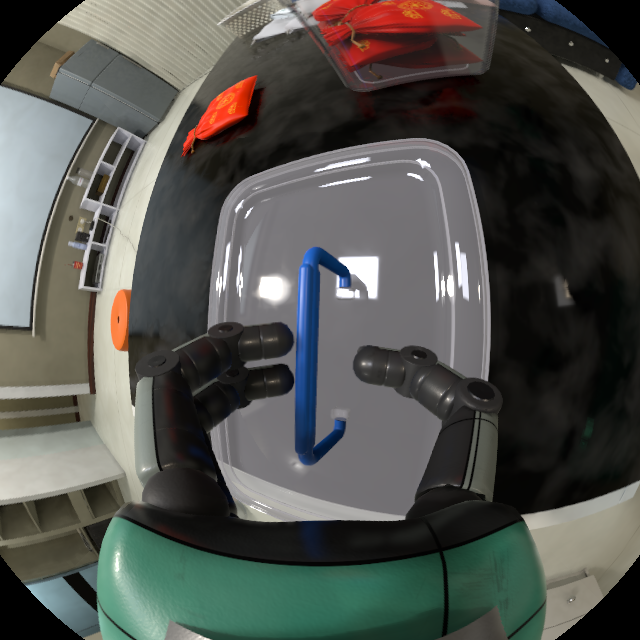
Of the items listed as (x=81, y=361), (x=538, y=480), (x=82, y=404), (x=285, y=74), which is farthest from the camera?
(x=82, y=404)

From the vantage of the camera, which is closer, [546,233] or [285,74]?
[546,233]

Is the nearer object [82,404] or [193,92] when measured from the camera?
[193,92]

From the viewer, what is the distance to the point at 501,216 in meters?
0.123

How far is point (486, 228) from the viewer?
12.9 cm

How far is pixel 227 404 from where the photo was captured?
9.3 centimetres

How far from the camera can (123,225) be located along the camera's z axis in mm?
1411

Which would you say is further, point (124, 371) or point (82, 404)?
point (82, 404)

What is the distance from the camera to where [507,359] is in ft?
0.394

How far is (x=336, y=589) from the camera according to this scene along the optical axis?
0.015 m

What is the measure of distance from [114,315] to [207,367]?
997 mm

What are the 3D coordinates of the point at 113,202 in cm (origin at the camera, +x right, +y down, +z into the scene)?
(-215.5, -122.6, 161.8)

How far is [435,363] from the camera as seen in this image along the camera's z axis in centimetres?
9.4

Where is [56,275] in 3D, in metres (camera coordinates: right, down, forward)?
(-2.417, -0.408, 1.197)

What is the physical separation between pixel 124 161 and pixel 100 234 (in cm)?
88.6

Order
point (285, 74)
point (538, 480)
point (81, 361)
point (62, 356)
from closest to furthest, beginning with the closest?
point (538, 480) < point (285, 74) < point (62, 356) < point (81, 361)

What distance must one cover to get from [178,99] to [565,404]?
3.279 m

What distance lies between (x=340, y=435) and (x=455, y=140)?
0.243 metres

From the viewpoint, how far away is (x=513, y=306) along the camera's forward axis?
0.394 feet

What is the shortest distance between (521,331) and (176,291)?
33.9 cm

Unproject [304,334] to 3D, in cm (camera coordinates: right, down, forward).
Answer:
(-0.7, 0.6, 10.4)

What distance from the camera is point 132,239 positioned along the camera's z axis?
125.6 centimetres

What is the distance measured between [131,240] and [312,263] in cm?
184.6
